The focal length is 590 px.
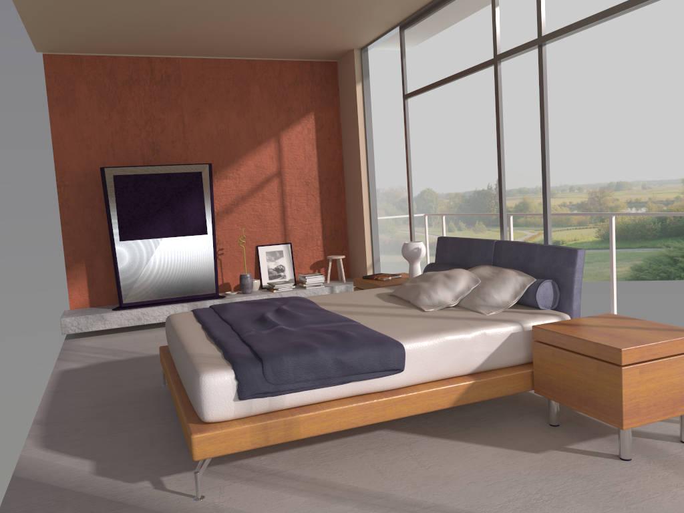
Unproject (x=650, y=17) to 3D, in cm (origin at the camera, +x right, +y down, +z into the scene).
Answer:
(1091, -844, 2092)

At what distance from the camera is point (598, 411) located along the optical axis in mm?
2886

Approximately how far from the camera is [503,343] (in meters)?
3.35

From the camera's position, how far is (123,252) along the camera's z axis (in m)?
6.56

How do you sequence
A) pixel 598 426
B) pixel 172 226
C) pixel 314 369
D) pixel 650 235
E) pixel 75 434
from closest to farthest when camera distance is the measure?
pixel 314 369 < pixel 598 426 < pixel 75 434 < pixel 172 226 < pixel 650 235

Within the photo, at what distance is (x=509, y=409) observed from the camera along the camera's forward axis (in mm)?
3590

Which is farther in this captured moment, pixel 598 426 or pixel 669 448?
pixel 598 426

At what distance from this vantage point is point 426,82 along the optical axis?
2362 centimetres

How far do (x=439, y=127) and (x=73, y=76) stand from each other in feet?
61.0

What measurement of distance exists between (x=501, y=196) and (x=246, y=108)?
377 centimetres

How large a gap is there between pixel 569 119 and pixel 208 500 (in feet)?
73.2

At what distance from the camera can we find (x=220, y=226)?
737 cm

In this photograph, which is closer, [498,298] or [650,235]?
[498,298]

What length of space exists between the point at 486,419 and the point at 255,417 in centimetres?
141

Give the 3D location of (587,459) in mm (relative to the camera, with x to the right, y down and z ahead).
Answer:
(1193, 985, 2879)

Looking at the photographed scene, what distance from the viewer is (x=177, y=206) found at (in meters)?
6.76

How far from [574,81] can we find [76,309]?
66.9 feet

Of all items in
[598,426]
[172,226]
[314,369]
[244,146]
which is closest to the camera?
[314,369]

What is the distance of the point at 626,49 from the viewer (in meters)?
21.3

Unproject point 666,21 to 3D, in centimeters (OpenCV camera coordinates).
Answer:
(1139, -827, 2080)

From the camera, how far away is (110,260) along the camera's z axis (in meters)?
6.94

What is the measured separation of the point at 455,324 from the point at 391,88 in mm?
21911
